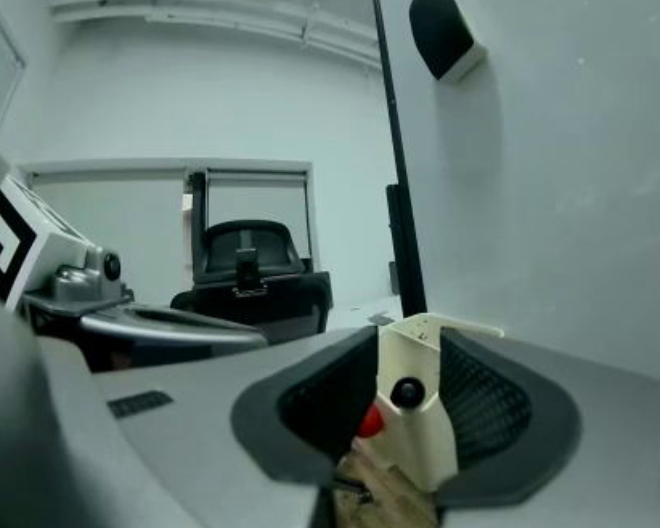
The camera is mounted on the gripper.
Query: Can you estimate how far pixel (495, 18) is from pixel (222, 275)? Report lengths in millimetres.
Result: 838
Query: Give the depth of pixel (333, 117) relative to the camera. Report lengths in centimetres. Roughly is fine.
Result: 179
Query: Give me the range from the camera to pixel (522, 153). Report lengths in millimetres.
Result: 119
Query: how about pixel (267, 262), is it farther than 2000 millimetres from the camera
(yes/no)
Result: No.
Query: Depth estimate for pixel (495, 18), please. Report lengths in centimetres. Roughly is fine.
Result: 10
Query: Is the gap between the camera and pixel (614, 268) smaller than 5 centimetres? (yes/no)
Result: No.
